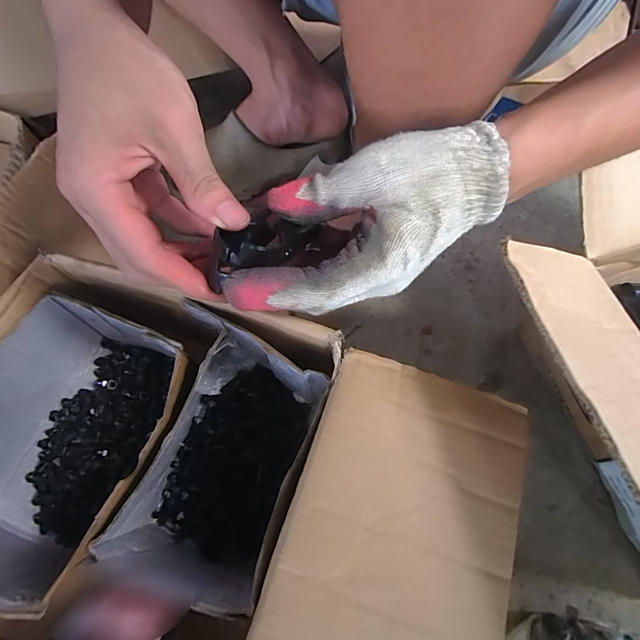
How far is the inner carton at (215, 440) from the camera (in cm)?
31.5
